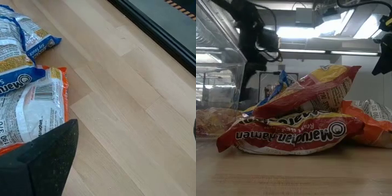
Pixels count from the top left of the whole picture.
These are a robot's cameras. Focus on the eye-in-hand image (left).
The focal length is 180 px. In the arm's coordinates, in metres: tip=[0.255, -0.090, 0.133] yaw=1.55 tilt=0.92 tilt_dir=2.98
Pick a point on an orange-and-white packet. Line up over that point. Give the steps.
Orange-and-white packet: pixel (17, 117)
Where the gripper would land: (107, 168)
Gap right in the picture ≈ -0.107 m
Gap up in the picture ≈ 0.039 m
Picture right, in the arm's axes = (cos(yaw), sin(yaw)) = (cos(1.55), sin(1.55)) = (0.021, 1.000)
Picture up, in the arm's axes = (-sin(yaw), cos(yaw)) = (-1.000, 0.021)
Move = gap right * picture right + gap up * picture up = -0.107 * (0.021, 1.000) + 0.039 * (-1.000, 0.021) = (-0.041, -0.106) m
Target = tip + move = (0.255, -0.090) + (-0.041, -0.106) = (0.214, -0.196) m
Distance to move = sqrt((-0.041)^2 + (-0.106)^2) = 0.114 m
Lined up to begin with (within 0.02 m)? 0.114 >= 0.02, so no
